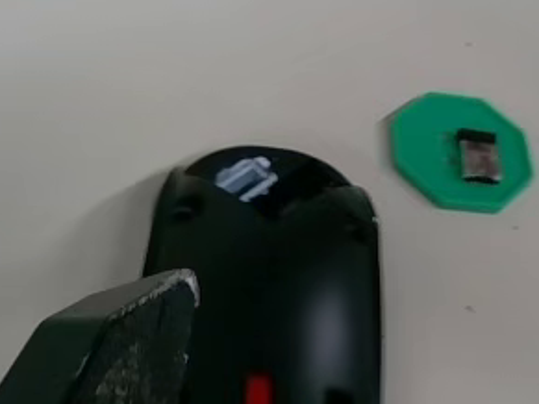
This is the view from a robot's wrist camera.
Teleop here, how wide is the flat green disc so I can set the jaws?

Around 4.6 cm.

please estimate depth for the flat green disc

Around 23.4 cm.

